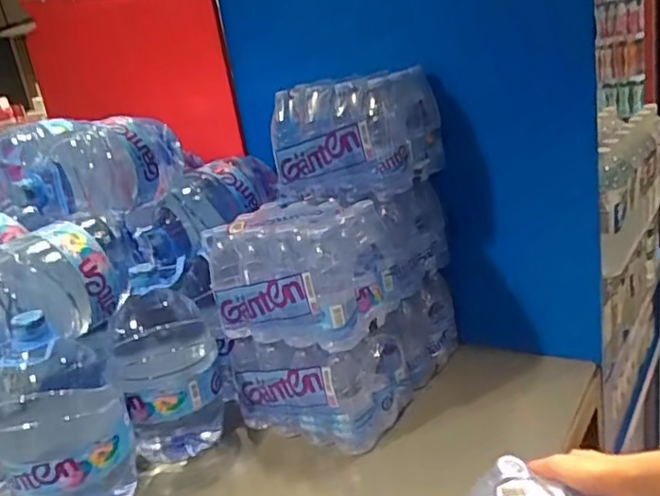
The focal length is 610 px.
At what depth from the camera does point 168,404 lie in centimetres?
100.5

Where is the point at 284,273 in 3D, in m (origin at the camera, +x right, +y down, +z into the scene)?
(-0.071, 0.039, 0.949)

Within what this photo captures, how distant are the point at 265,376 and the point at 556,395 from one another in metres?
0.513

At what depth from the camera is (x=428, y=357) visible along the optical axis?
45.61 inches

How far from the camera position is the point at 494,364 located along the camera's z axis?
1.198 metres

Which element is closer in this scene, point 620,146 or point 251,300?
point 251,300

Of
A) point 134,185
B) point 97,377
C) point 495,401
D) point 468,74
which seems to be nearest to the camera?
point 97,377

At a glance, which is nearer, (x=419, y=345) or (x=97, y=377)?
(x=97, y=377)

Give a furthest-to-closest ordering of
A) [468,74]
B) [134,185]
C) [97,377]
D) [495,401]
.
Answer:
1. [468,74]
2. [134,185]
3. [495,401]
4. [97,377]

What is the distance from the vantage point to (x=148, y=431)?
1.057m

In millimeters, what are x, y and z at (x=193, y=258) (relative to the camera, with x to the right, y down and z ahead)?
(-260, 21, 1163)

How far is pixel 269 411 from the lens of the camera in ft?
3.519

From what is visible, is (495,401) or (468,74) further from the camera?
(468,74)

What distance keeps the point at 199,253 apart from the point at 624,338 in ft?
2.892

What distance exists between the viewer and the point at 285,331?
0.986 meters

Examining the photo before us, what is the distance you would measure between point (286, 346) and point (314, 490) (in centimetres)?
24.9

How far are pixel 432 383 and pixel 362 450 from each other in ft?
0.734

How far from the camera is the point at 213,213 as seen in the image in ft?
4.025

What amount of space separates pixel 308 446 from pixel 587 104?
4.658 feet

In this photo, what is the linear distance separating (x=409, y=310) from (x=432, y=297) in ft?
0.284

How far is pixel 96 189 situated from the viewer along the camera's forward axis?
1183 millimetres

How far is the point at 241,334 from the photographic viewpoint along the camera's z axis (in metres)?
1.047

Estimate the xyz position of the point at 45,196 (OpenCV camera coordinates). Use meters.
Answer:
(-0.485, -0.088, 1.041)
